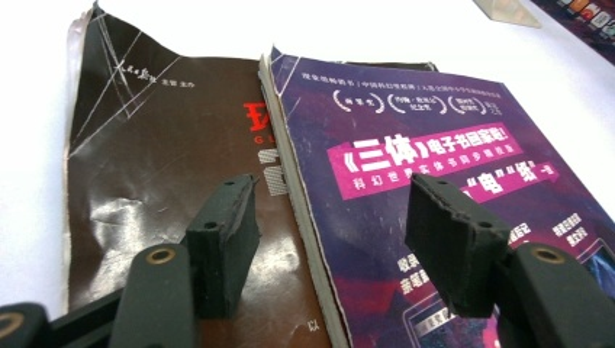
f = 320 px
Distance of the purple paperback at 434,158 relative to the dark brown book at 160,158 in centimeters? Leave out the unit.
12.3
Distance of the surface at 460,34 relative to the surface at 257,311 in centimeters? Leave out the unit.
28.0
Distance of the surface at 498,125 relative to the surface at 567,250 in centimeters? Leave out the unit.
7.8
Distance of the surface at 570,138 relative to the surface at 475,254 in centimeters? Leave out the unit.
22.8
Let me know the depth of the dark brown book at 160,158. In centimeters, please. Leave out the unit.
11.6
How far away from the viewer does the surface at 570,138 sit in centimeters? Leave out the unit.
22.8
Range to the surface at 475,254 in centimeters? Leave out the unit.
6.8
